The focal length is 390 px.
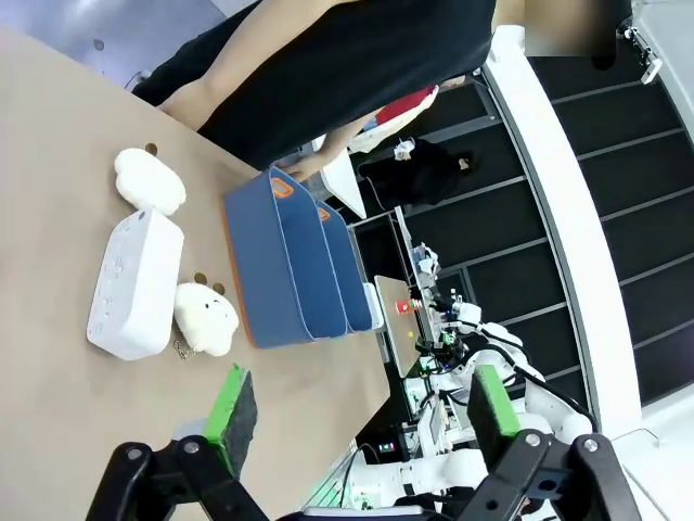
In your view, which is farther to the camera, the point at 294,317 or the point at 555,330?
the point at 555,330

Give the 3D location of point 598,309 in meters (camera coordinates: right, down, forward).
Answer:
(3.052, 0.527, 4.086)

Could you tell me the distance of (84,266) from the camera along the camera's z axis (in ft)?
1.021

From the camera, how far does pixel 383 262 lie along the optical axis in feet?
17.848

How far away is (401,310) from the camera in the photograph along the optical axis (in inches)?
104.84

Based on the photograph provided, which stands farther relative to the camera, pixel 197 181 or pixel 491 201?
pixel 491 201

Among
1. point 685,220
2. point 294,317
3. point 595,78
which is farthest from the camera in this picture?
point 595,78

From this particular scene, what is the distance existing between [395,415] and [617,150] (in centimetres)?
422.8

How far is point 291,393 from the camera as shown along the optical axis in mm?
622

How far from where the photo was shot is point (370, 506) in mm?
1006

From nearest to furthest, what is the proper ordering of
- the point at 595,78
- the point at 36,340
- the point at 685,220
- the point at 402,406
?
1. the point at 36,340
2. the point at 402,406
3. the point at 685,220
4. the point at 595,78

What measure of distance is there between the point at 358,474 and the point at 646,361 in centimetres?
470.0

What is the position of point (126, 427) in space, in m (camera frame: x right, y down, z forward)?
(-0.202, 0.147, 0.302)

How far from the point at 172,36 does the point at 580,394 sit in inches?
225.48

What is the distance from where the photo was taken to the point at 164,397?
1.192 ft

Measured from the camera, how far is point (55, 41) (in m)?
1.149

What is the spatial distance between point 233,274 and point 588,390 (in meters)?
5.203

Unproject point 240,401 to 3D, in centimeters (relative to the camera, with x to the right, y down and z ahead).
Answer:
(-3.4, 4.4, 11.9)

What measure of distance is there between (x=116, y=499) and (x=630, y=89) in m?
5.869

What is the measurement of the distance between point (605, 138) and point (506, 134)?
52.41 inches

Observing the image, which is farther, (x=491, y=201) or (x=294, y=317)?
(x=491, y=201)

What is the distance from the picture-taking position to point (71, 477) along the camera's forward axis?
22.6cm

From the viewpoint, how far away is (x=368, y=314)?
90.2cm
